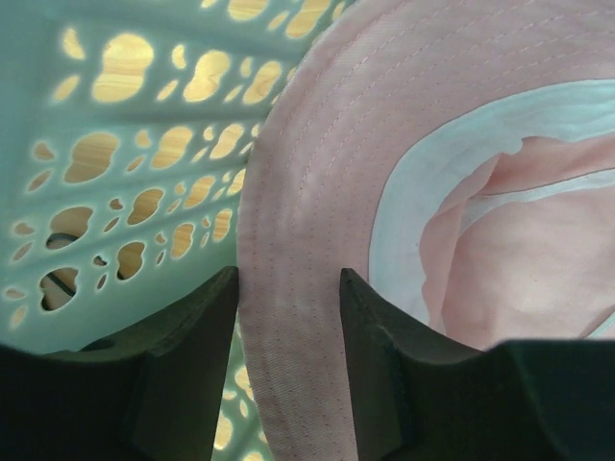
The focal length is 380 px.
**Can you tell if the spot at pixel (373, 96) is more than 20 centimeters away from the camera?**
no

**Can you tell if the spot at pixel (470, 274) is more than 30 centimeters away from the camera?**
no

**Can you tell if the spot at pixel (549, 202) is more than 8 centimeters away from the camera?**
yes

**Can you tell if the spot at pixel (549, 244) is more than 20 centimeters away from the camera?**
no

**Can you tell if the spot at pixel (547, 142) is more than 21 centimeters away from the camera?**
no

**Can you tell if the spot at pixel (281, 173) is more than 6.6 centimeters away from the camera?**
yes

